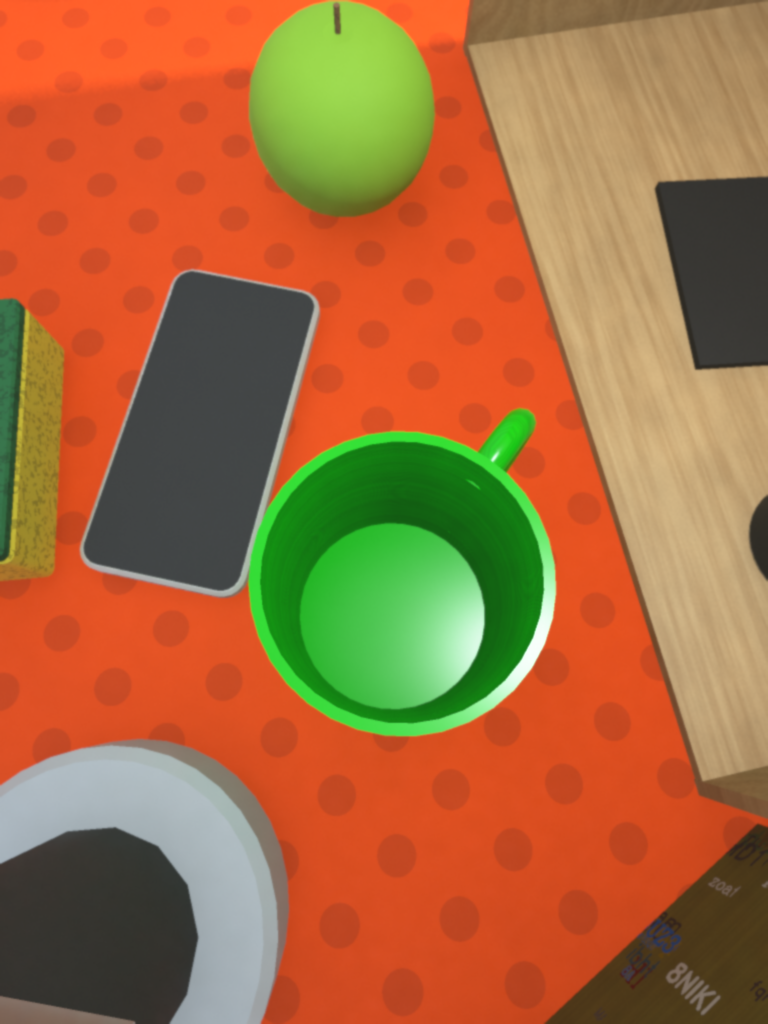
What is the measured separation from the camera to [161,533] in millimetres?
258

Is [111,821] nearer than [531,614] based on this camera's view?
No

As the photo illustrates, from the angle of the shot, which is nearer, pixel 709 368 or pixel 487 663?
pixel 487 663

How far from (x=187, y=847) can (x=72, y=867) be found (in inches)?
1.75

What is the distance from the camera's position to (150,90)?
32.8 cm

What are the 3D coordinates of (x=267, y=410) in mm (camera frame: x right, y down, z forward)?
(-51, -44, 273)

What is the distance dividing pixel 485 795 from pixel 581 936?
58mm

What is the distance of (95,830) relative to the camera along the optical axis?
20.2cm

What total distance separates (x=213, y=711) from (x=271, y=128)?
0.773 feet

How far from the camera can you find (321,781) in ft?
0.79

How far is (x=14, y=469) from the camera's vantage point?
9.28 inches

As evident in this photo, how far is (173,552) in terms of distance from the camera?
0.26 meters

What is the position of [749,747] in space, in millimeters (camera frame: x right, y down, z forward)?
(140, 90, 242)

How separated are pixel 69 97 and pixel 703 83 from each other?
1.081ft

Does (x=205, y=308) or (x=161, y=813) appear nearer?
(x=161, y=813)

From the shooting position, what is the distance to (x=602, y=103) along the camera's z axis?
324 mm

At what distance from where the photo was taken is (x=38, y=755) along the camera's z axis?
0.24 meters

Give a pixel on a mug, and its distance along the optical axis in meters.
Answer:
(405, 579), 0.259 meters
